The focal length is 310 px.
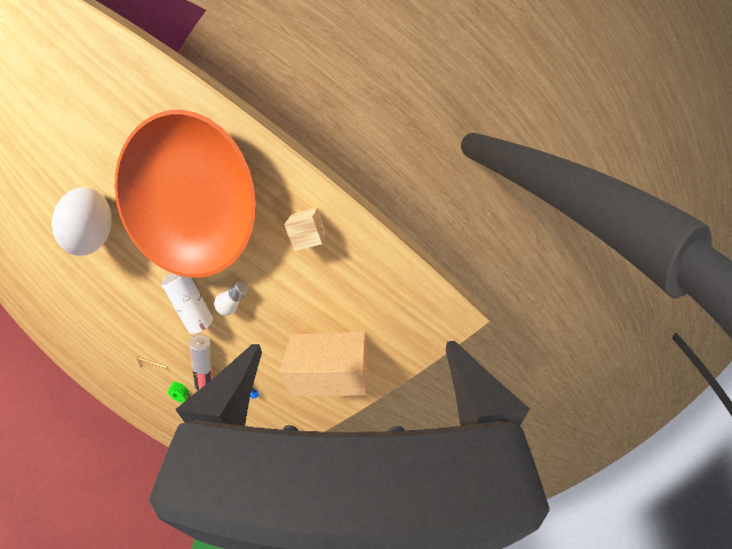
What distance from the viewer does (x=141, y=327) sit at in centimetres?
26.4

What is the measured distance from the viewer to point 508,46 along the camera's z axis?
72.8 centimetres

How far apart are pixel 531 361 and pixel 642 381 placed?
1336mm

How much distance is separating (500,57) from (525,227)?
62.1cm

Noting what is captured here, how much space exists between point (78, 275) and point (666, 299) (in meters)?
2.333

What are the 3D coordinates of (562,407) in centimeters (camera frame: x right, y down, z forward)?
(132.9, 90.3, 165.1)

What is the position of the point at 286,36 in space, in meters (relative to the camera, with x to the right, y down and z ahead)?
(-0.250, -0.749, 0.739)

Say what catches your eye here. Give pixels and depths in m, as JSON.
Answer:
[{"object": "battery", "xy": [188, 302], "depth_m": 0.216}, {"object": "ball", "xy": [81, 221], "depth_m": 0.157}, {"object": "bulb", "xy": [230, 299], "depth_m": 0.221}, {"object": "box", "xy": [326, 364], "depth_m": 0.222}, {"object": "bowl", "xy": [185, 193], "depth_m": 0.191}, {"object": "block", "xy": [305, 229], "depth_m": 0.189}]

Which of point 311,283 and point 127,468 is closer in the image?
point 311,283

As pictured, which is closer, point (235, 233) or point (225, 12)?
point (235, 233)

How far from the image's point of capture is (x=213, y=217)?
7.90 inches

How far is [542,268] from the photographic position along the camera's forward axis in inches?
44.54

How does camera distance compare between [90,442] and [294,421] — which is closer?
[294,421]

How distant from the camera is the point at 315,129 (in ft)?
2.955

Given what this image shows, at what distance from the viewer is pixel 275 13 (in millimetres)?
694

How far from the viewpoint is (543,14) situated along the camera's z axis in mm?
645

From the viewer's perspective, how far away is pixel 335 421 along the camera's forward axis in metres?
0.323

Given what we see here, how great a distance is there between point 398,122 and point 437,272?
0.816 metres
